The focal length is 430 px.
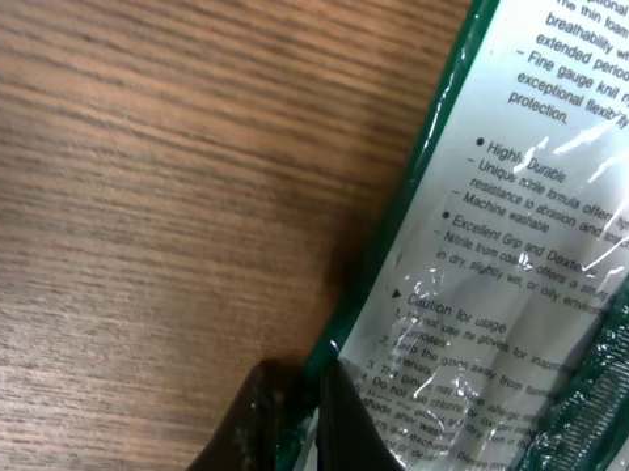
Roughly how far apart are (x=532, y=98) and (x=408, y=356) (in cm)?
6.3

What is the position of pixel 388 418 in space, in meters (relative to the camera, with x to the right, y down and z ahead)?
(0.018, 0.045, 0.104)

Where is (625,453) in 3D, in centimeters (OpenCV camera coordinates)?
(8.4, 5.9, 11.6)

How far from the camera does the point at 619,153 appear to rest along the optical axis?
9.6 cm

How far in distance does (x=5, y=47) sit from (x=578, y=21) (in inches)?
4.43

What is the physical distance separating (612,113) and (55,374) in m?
0.134

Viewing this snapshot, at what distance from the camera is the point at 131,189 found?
87 mm

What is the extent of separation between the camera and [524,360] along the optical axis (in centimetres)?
10.6

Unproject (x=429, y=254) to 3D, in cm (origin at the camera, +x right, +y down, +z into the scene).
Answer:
(2.6, 0.4, 9.7)

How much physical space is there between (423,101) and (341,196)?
27 mm

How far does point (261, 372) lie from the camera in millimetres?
88

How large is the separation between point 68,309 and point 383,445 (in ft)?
0.229

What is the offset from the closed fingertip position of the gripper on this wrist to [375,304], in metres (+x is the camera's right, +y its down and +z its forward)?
(0.018, -0.018, 0.003)

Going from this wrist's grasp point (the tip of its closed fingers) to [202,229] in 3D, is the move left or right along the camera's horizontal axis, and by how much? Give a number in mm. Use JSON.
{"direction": "left", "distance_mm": 19}

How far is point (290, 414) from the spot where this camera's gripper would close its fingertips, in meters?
0.010

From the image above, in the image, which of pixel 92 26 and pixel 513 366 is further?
pixel 513 366

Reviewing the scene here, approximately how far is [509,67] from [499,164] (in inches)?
0.78

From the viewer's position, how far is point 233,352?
96 millimetres

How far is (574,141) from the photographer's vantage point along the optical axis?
3.71 inches

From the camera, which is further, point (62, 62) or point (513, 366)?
point (513, 366)

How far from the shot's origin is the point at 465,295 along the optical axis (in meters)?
0.099

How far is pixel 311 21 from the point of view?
0.282ft

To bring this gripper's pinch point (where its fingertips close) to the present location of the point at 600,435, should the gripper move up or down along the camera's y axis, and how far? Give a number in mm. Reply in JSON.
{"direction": "down", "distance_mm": 19}

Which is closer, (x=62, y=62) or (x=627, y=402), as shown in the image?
(x=62, y=62)

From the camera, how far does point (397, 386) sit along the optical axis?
102 millimetres
